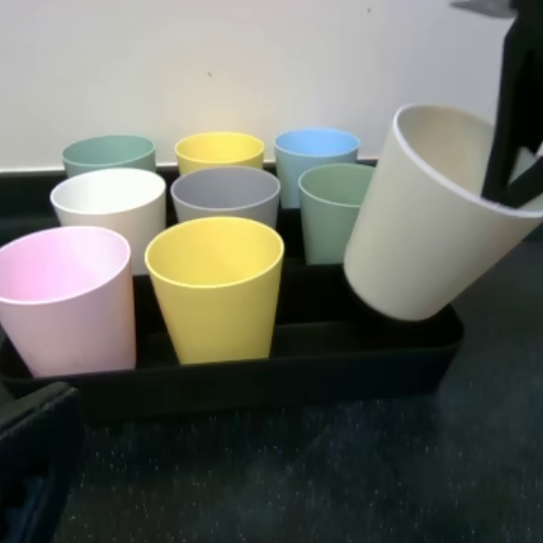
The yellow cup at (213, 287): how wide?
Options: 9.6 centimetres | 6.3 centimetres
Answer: 6.3 centimetres
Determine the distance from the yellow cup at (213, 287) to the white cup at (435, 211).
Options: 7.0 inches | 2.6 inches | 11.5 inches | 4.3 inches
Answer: 4.3 inches
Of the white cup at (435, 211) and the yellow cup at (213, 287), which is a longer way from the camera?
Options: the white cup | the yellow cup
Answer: the yellow cup
